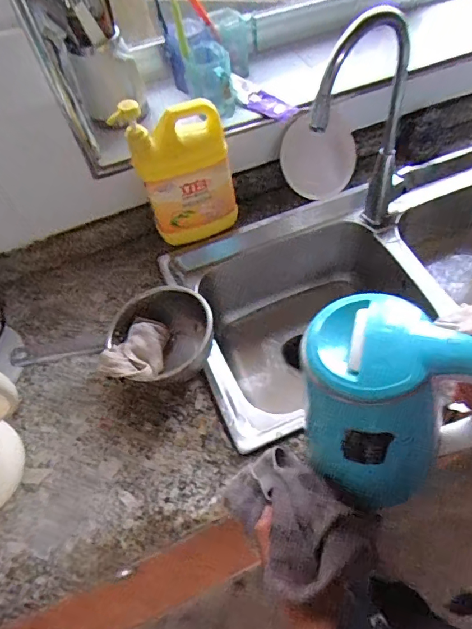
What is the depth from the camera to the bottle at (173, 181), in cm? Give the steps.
Edge pixels: (131, 100), (196, 243)
Real size parallel to the image plane ~ 25.7 cm
Size in pixels = sqrt((196 - 131)**2 + (243 - 100)**2) = 157 px
Focal length ~ 440 px
Depth = focal length * real size / size in pixels = 440 * 25.7 / 157 = 72.0 cm
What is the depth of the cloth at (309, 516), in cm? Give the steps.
Edge pixels: (275, 447), (350, 587)
Real size parallel to the image plane ~ 16.8 cm
Size in pixels = sqrt((350 - 275)**2 + (587 - 447)**2) = 159 px
Depth = focal length * real size / size in pixels = 440 * 16.8 / 159 = 46.5 cm
